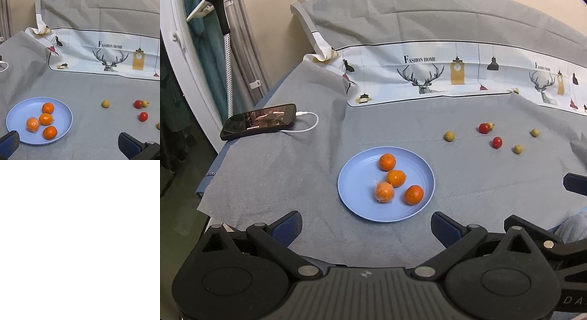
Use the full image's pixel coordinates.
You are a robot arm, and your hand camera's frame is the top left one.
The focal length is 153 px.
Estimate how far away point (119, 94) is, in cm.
58.8
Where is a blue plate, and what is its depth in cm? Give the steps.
Position in the image: (17, 125)
Opposite edges: (5, 121), (72, 121)
Span in the image = 72 - 5 = 67 px
Physical span ≈ 20.0 cm
Distance from the camera = focal length * physical span / span in the image = 153 * 20.0 / 67 = 45.7 cm
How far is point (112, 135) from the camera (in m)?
0.424
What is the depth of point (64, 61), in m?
0.815
